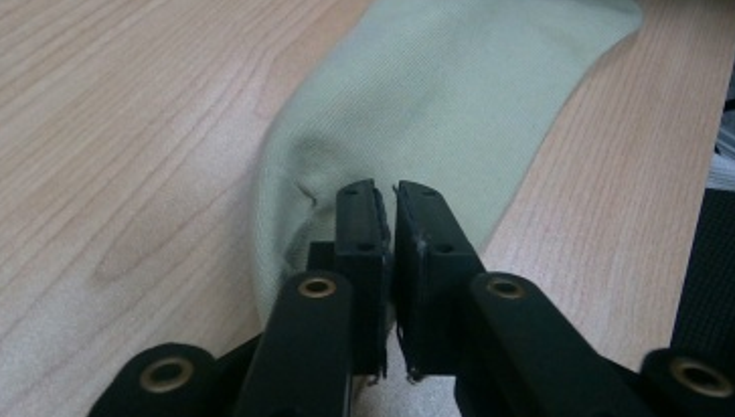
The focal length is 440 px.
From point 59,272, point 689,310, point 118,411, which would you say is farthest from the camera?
point 689,310

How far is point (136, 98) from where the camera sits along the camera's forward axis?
120mm

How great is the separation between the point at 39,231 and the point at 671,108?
200 millimetres

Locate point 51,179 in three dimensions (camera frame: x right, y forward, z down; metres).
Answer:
(-0.079, 0.105, -0.007)

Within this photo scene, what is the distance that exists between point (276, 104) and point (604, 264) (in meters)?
0.10

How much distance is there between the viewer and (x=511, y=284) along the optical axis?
0.07 meters

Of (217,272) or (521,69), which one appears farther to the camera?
(521,69)

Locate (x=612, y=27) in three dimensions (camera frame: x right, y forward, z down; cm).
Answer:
(8.9, 16.4, -6.6)

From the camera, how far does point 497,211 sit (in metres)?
0.13

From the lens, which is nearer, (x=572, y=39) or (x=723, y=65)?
(x=572, y=39)

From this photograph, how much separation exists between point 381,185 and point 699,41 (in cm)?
16.5

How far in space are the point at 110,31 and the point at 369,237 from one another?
0.11m

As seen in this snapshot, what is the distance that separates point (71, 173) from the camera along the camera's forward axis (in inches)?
4.20

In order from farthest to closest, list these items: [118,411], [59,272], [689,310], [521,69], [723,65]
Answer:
[723,65] > [521,69] > [689,310] > [59,272] > [118,411]

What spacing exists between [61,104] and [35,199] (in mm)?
29

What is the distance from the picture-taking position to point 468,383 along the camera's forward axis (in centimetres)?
7.3

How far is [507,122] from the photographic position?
0.455 ft

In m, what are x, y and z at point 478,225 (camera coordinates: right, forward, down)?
(0.030, 0.122, 0.005)

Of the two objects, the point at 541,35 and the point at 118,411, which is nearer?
the point at 118,411

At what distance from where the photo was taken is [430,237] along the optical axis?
0.08 metres

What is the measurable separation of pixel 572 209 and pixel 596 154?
2.5cm

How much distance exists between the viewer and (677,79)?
6.68 inches

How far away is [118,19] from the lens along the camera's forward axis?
0.431ft
